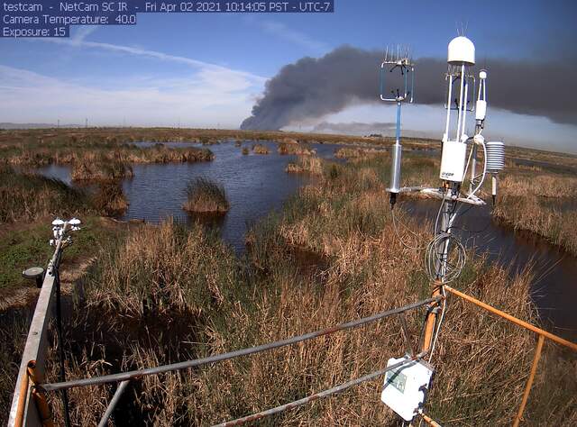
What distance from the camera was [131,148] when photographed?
2919cm

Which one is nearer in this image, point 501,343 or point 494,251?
point 501,343

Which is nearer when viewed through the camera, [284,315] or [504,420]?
[504,420]

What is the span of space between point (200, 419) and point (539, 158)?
7306 centimetres

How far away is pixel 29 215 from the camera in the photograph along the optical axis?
9.89 meters

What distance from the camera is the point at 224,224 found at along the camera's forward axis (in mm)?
11828

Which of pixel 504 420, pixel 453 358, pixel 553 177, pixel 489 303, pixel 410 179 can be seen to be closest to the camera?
pixel 504 420

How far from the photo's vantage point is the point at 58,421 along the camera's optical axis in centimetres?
328

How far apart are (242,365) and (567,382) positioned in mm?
2848

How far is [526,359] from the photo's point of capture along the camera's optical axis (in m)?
4.18

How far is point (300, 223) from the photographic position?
31.2 ft

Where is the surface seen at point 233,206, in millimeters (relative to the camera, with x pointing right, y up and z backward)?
(-1979, 245, -14109)

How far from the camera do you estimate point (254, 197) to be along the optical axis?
15938mm

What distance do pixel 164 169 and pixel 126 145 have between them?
10.1 metres

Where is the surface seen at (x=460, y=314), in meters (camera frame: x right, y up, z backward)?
(1.95, -1.15, -4.41)

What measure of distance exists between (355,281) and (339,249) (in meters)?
2.43

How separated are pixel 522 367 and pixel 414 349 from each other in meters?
1.11

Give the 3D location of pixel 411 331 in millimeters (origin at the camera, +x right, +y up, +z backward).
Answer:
(1356, -1306, -4285)

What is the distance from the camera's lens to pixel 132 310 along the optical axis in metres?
6.09

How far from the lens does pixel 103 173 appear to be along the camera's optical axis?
1922 centimetres

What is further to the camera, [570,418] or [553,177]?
[553,177]

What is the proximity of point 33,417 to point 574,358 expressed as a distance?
5.24 meters

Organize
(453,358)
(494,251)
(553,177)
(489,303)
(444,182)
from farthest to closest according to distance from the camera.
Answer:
(553,177) > (494,251) > (489,303) > (453,358) > (444,182)
